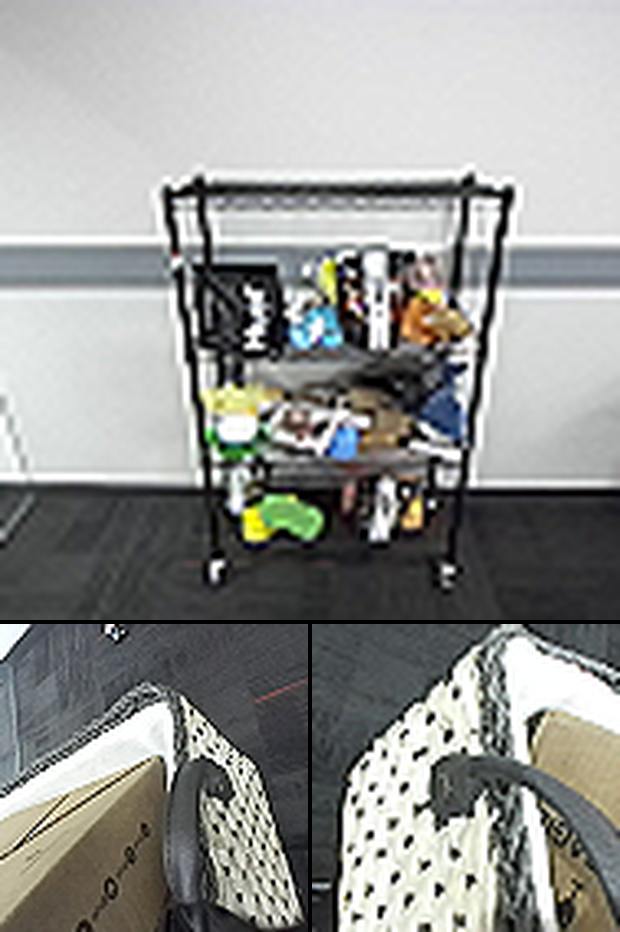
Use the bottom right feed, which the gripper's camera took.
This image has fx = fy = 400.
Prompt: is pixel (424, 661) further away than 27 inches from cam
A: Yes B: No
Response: A

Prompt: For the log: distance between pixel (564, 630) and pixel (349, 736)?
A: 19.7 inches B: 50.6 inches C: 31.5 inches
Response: C

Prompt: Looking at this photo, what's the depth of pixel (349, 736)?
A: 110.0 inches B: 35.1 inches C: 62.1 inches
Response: B

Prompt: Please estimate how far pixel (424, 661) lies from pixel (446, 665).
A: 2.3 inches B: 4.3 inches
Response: A

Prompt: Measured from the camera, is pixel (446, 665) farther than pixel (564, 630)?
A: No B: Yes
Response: A

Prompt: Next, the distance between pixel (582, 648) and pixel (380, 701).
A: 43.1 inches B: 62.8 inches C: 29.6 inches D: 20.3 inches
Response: C

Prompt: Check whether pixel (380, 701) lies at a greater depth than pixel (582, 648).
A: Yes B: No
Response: B

